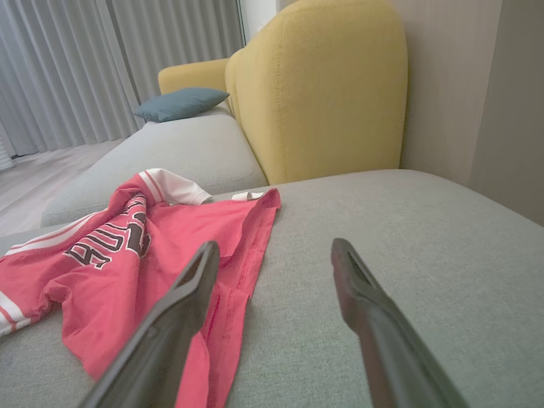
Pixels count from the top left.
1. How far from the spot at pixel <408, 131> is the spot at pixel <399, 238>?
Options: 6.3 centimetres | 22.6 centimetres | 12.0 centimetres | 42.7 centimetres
42.7 centimetres
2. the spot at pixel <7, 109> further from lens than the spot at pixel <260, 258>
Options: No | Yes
Yes
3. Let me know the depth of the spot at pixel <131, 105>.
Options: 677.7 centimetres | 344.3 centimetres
344.3 centimetres
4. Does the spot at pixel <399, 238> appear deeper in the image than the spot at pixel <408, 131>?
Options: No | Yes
No
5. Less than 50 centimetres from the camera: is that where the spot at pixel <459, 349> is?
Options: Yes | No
Yes
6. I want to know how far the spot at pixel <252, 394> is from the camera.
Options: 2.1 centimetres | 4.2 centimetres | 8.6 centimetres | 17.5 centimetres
17.5 centimetres
